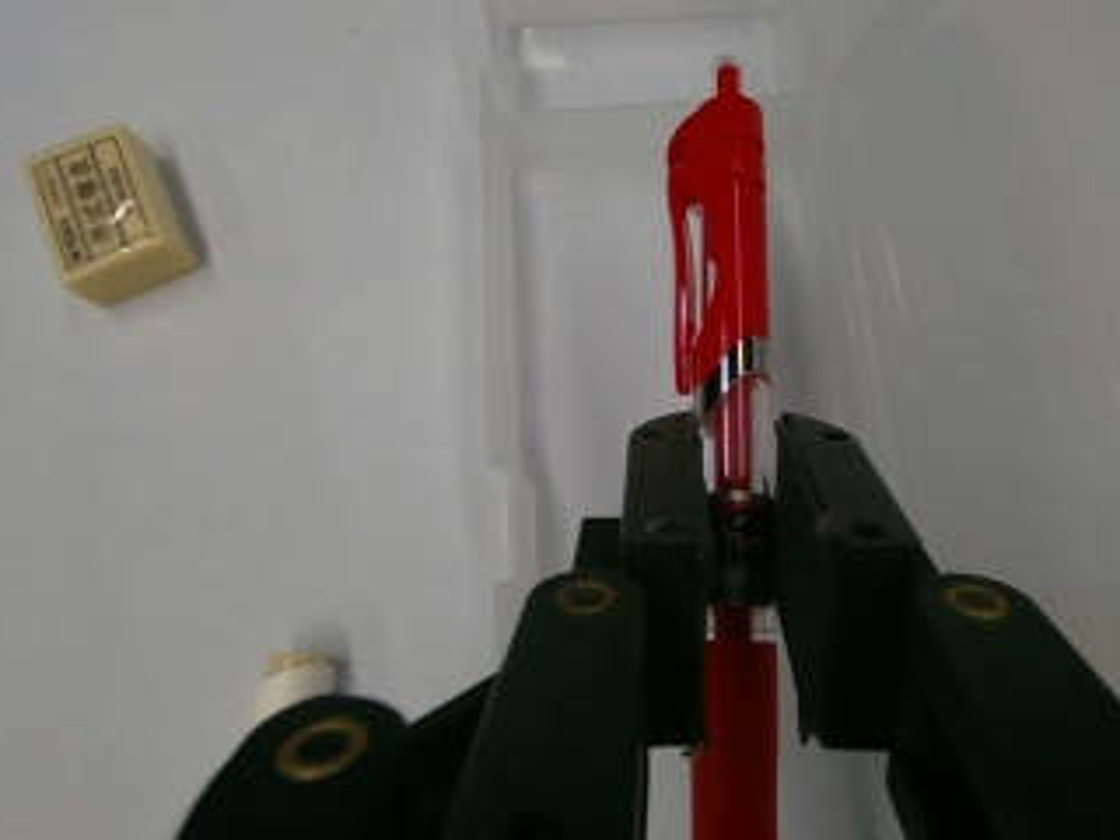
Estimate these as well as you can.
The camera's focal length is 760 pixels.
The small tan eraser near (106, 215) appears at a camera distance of 158mm.
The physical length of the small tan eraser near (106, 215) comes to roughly 35mm.
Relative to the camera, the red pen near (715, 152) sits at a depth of 97mm.
